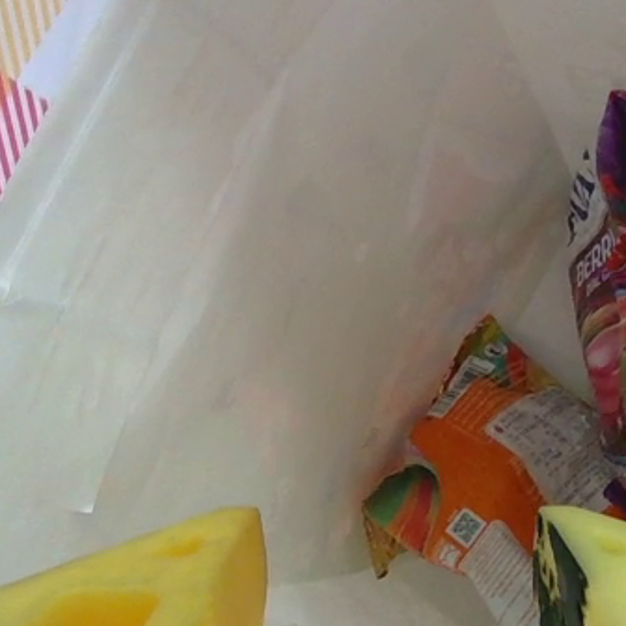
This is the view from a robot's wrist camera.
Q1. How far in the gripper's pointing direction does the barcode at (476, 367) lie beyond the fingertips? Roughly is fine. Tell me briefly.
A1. Around 0.21 m to go.

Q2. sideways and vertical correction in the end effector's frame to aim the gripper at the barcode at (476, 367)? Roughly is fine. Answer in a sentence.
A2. The gripper should go 0.04 m right and 0.12 m down.

